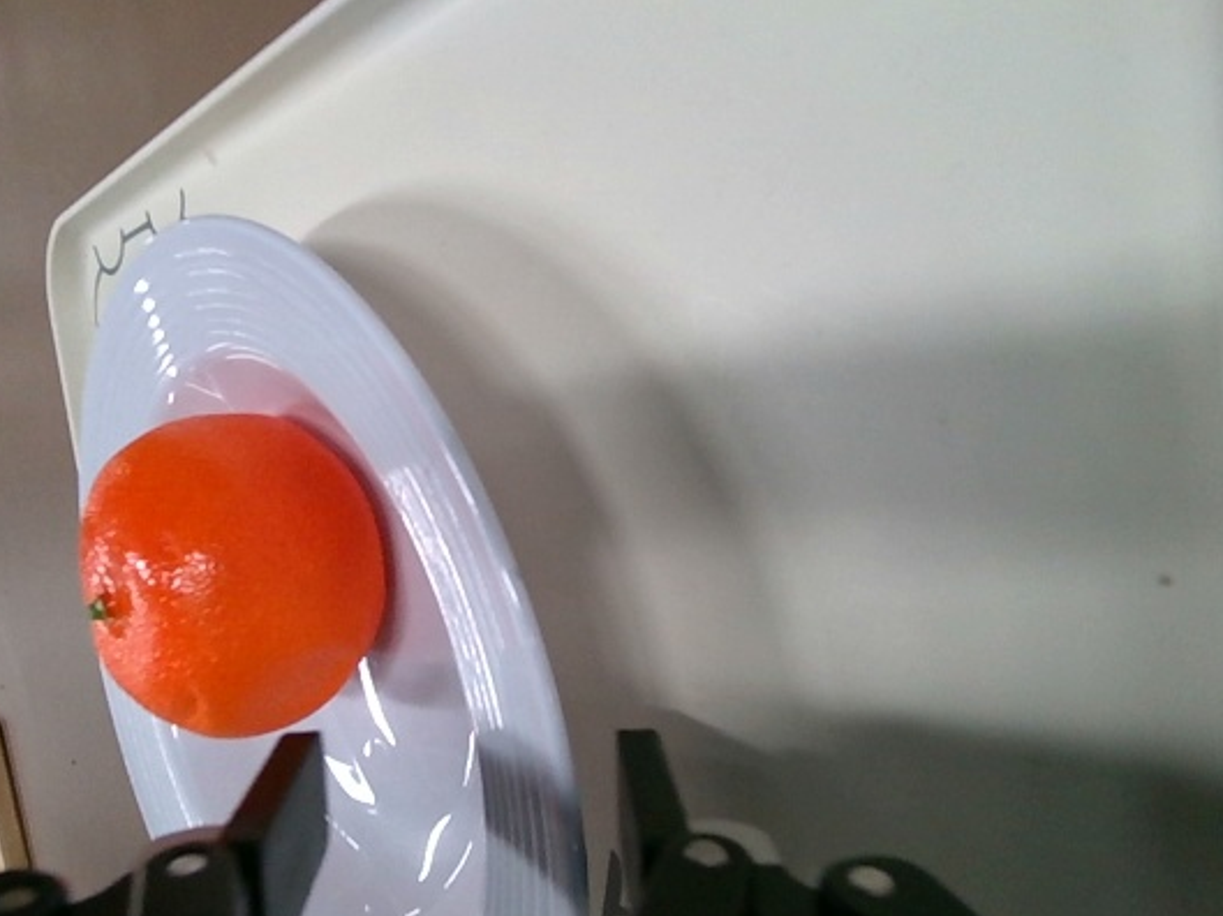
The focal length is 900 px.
The breadth of the orange seen at <232, 540> is about 6.6 centimetres.
Given the plate seen at <447, 891> and the orange seen at <232, 540>, the farther one from the lens is the plate.
The plate seen at <447, 891> and the orange seen at <232, 540> sit about 10.2 centimetres from each other.
